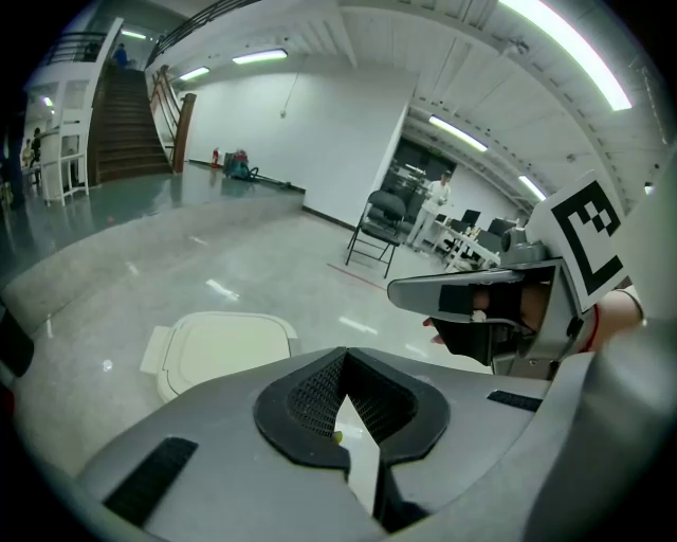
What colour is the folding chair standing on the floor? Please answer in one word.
Black
Which is nearest the camera out of the point at [343, 306] and the bin at pixel [220, 350]? Answer in a sentence.
Between the point at [343, 306] and the bin at pixel [220, 350], the one that comes first in depth is the bin at pixel [220, 350].
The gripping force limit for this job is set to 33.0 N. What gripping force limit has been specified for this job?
The gripping force limit is set to 33.0 N.
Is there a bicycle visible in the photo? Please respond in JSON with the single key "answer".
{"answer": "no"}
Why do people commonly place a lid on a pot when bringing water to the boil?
A lid traps heat and steam, so the water comes to the boil more quickly.
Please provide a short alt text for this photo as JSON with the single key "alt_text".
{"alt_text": "Wide-angle view past a grey gripper into a large indoor space with a staircase and a folding chair"}
